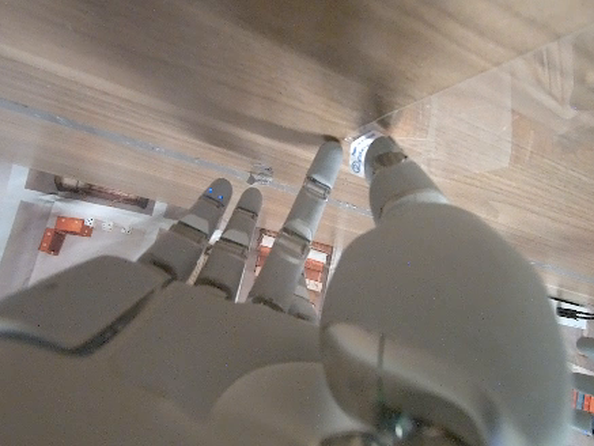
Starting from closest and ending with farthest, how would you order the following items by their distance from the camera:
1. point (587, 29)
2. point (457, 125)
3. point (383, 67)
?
point (587, 29)
point (383, 67)
point (457, 125)

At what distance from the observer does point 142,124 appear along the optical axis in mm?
197

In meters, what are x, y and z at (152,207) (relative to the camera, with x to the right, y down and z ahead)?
(-0.236, -0.023, 0.498)

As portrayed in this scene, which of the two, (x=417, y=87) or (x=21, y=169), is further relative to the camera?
(x=21, y=169)

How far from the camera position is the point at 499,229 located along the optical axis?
9.95 inches

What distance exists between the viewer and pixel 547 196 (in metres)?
0.176

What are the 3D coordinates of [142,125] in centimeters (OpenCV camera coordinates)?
(-10.0, -5.8, 19.9)

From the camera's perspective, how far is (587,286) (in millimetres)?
426

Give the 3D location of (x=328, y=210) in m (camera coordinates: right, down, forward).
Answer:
(0.033, -0.012, 0.315)

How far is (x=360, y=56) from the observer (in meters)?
0.103

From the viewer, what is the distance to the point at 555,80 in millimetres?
95

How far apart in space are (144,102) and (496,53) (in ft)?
0.529

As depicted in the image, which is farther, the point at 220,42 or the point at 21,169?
the point at 21,169

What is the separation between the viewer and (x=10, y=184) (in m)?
0.442

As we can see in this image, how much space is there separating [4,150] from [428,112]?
0.460 m

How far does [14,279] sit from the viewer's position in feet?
1.438

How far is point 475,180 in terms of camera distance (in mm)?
174

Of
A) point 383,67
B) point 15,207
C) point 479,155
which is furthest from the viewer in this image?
point 15,207

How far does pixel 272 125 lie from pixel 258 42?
5.6 cm

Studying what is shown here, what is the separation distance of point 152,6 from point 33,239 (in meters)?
0.495

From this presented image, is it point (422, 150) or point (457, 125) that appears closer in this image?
point (457, 125)

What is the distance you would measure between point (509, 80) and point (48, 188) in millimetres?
568
